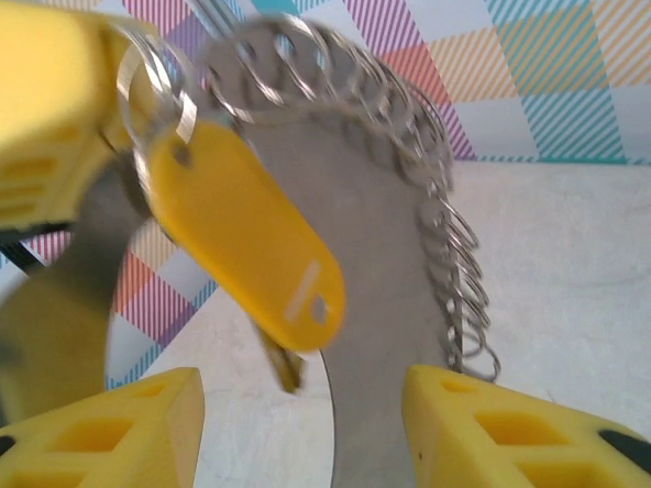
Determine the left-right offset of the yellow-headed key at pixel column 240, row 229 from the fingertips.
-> Left: 0.011 m
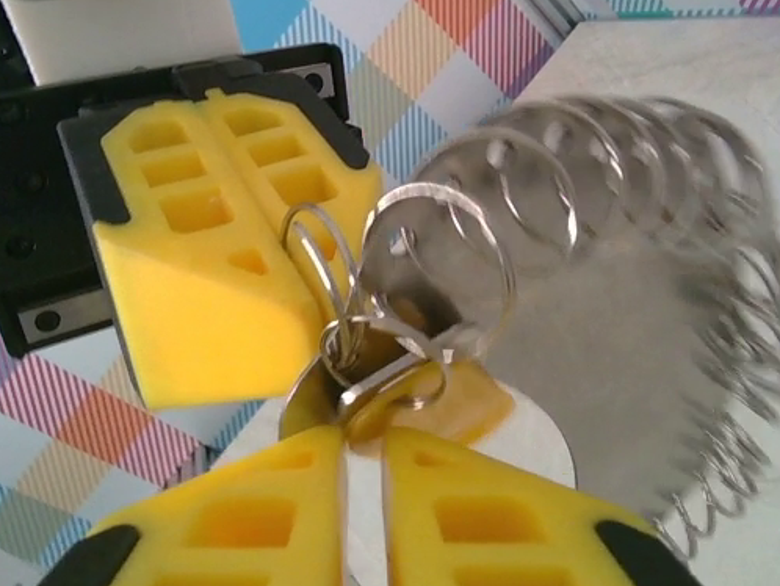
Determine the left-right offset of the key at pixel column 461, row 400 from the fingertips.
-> Right: 0.015 m
